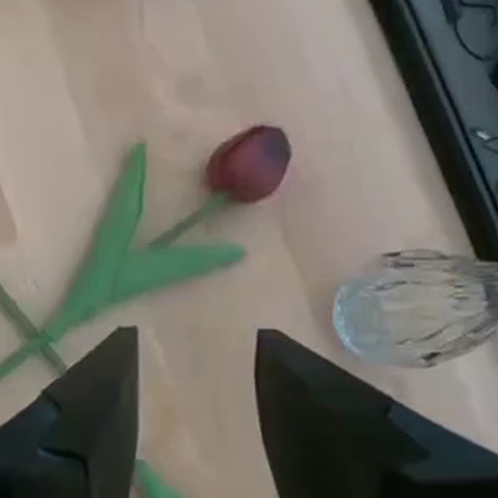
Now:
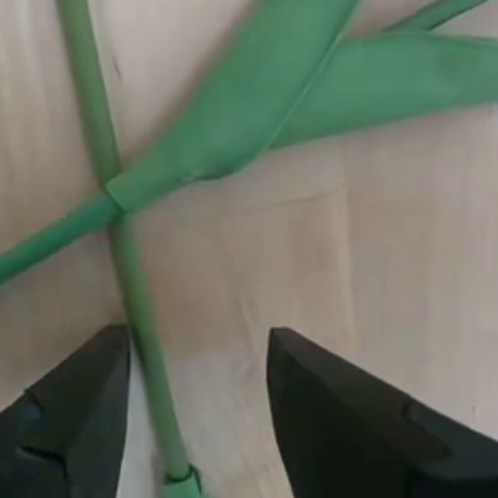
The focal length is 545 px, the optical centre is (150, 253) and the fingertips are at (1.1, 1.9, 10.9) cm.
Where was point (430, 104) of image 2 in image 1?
[174, 278]
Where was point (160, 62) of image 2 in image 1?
[49, 282]
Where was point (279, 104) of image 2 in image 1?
[110, 281]
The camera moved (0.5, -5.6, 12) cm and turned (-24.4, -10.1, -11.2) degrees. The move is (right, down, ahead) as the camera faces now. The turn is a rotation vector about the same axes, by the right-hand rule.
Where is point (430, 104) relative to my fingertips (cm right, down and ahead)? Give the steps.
Same point in image 1: (174, 278)
Lens distortion: small
Without the rotation = (174, 278) rotated by (24.4, 10.1, 11.2) degrees = (297, 49)
Disparity in x = 297 - 430 = -133 px
Pixels from centre = 297 - 150 = 147 px
Depth = (focal length * move right - pixels from centre * move ahead) / disparity = (545 * 0.5 - 147 * 12) / (-133) = (272.5 - 1764) / (-133) = -1491.5 / (-133) = 11.2 cm
Right of the camera = (x - centre x) * depth / focal length = (430 - 150) * 11.2 / 545 = 5.8 cm
Down from the camera = (y - centre y) * depth / focal length = (104 - 253) * 11.2 / 545 = -3.1 cm
From the fingertips = (right, down, depth) - fingertips = (5.8, -3.1, 11.2) - (1.1, 1.9, 10.9) = (4.7, -5.0, 0.3) cm
Is that point where the fingertips would close? no
